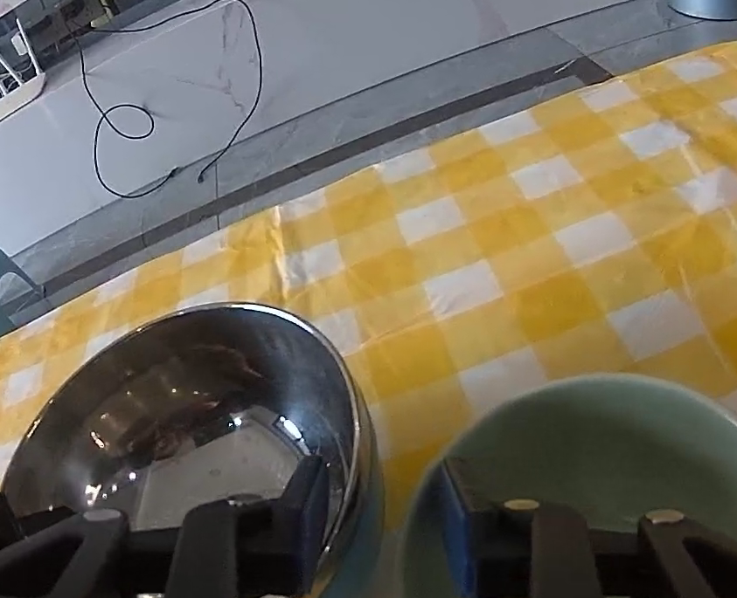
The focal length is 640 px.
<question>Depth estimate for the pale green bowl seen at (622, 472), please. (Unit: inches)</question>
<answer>6.5in</answer>
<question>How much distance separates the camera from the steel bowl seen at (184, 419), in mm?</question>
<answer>191mm</answer>
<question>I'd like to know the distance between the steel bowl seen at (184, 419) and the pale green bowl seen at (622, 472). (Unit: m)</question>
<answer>0.128m</answer>
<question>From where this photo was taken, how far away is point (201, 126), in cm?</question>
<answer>130.5cm</answer>
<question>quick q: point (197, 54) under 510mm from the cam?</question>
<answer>no</answer>
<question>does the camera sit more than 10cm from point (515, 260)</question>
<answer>yes</answer>
